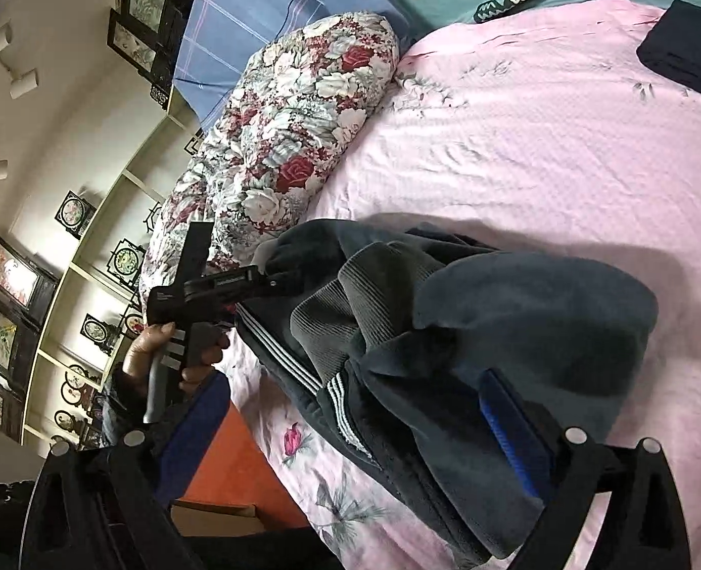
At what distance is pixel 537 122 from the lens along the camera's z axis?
0.886 ft

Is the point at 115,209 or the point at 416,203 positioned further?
the point at 115,209

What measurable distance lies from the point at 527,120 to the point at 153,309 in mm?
453

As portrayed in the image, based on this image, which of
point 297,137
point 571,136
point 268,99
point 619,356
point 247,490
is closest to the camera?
point 619,356

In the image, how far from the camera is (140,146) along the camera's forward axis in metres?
1.829

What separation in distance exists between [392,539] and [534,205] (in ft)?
0.931

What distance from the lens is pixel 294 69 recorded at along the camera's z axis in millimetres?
565

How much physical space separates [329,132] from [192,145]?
218.4cm

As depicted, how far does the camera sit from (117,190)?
184.4 cm

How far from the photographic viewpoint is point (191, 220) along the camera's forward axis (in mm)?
587

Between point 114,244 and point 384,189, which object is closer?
point 384,189

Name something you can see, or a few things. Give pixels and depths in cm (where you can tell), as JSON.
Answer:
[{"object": "pants", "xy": [512, 338]}, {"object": "rolled red-and-white floral quilt", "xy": [300, 122], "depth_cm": 50.7}]

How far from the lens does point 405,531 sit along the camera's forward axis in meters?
0.151

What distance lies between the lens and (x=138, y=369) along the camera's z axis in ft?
0.827

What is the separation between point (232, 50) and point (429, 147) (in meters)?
1.032

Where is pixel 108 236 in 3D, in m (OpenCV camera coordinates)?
(-1.919, -0.376, 1.884)

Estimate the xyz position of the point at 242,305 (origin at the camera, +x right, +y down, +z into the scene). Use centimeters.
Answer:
(-12.4, 2.3, 34.2)

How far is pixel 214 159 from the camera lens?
0.694 metres
